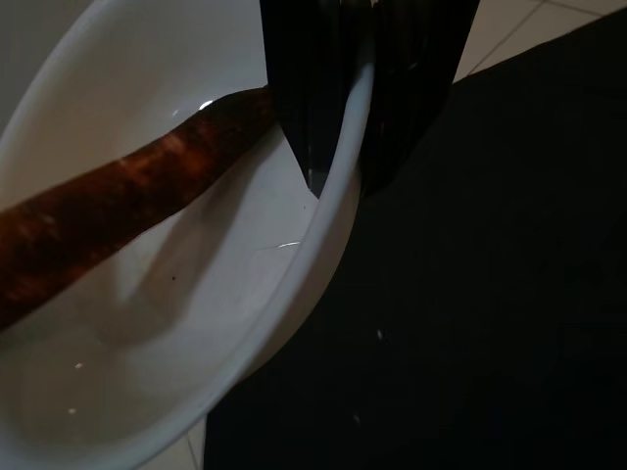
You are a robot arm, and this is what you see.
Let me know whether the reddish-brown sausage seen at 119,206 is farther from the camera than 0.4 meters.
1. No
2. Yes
1.
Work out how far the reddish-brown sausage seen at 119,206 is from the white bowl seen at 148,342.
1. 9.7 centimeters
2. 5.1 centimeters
2.
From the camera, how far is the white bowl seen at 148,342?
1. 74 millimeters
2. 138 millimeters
2.
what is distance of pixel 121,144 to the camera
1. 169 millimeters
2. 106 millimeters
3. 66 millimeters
1.
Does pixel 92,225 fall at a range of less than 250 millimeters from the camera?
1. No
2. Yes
2.
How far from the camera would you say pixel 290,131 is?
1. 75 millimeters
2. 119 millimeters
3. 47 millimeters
1.
